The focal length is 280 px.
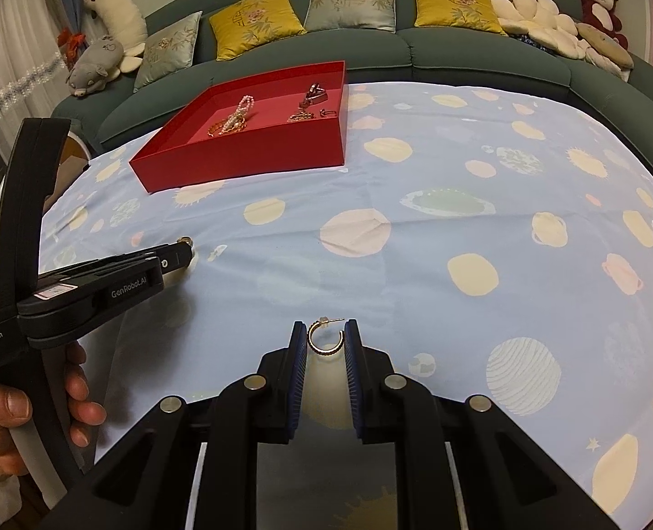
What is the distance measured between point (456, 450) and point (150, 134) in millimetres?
629

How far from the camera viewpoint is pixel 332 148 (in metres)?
0.229

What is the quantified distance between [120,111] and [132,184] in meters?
1.066

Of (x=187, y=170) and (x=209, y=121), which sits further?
(x=209, y=121)

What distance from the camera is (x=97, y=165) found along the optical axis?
431mm

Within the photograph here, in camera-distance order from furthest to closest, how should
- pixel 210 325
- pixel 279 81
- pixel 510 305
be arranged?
pixel 279 81 → pixel 210 325 → pixel 510 305

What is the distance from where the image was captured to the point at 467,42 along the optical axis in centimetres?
65.0

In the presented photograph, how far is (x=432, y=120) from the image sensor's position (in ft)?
0.919

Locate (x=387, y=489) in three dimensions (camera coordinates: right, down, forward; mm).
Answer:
(28, 104, 96)

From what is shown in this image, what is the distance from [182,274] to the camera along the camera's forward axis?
0.195 metres

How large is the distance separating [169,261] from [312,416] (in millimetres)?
134

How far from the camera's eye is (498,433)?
54mm

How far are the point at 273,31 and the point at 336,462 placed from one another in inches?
54.55

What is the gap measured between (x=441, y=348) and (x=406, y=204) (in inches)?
4.40

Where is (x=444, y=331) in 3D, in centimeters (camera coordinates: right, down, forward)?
(6.4, 3.6, 14.0)

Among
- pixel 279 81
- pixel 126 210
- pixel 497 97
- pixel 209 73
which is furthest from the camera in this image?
pixel 209 73

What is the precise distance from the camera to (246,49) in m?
0.924

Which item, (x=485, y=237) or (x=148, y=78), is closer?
(x=485, y=237)

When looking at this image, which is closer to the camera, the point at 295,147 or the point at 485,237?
the point at 485,237

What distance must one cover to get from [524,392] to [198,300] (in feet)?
0.687

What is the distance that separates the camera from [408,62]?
2.323 feet

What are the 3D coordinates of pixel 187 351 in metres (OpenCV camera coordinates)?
(-0.088, 0.055, 0.156)

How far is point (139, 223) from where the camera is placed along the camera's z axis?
0.251m
